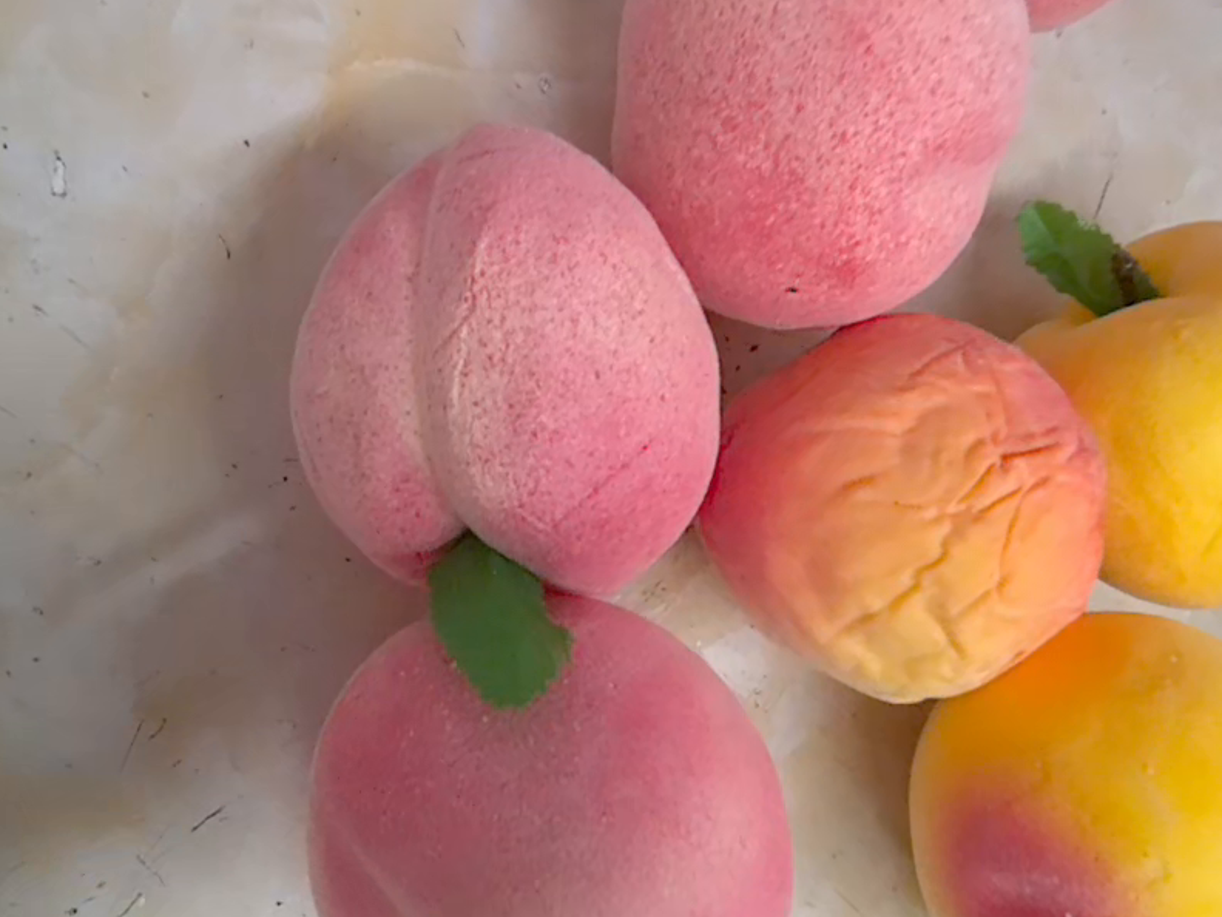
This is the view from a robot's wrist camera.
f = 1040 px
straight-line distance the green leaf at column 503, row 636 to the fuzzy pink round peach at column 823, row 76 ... 10.1 cm
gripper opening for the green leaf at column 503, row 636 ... 1.7 cm
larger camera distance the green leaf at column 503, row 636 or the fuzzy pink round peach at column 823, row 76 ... the fuzzy pink round peach
